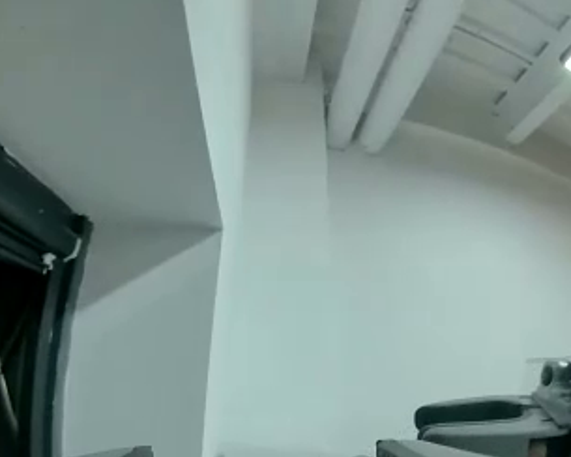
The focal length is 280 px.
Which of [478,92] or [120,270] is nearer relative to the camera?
[120,270]

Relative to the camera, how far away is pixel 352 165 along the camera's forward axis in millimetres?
1606

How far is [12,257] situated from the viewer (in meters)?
0.306

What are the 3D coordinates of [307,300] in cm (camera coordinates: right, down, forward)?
(9.2, 28.1, 109.1)

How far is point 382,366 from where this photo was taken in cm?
114.5

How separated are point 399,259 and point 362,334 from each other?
43.8 cm

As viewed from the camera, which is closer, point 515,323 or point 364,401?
point 364,401

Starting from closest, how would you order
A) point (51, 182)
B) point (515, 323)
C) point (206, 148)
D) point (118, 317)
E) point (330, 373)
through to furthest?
point (206, 148) < point (51, 182) < point (118, 317) < point (330, 373) < point (515, 323)

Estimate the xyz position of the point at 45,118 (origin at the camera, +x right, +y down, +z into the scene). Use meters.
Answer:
(-0.267, -0.143, 0.263)

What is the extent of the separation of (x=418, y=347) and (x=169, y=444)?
3.959ft

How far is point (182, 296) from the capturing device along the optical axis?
1.553ft

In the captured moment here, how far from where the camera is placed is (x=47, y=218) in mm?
358

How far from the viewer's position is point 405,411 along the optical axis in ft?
3.494

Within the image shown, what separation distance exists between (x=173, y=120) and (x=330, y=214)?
1204mm

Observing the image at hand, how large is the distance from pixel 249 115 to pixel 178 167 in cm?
112.6

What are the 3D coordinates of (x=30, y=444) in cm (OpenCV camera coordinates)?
(-40.8, 32.4, 25.5)

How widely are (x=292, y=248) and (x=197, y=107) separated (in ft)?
3.036

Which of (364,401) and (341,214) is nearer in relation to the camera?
(364,401)

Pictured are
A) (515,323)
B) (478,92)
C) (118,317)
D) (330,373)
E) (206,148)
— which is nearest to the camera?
(206,148)

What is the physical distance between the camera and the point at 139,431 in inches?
14.12

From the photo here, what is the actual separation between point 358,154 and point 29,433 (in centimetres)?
177.4

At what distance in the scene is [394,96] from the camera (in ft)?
4.379

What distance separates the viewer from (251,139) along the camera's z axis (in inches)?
54.04
